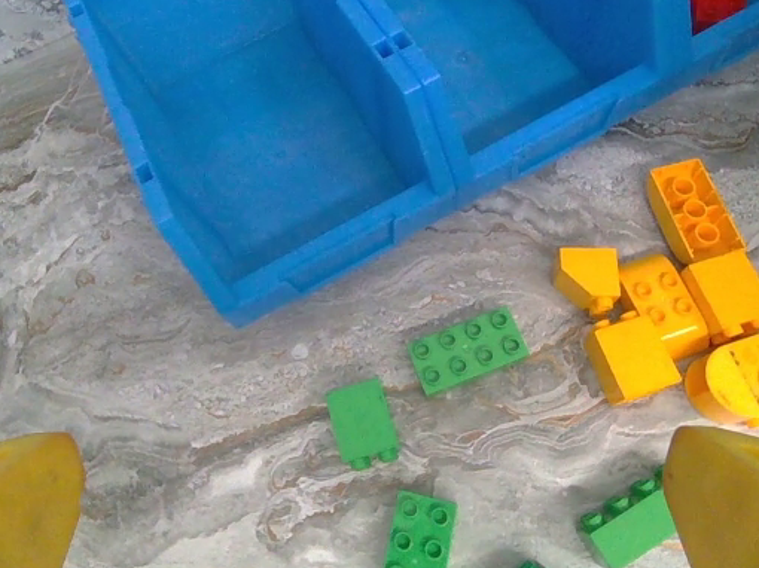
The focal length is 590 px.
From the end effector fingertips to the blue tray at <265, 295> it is 24 cm.
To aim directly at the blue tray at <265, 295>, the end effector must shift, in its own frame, down.
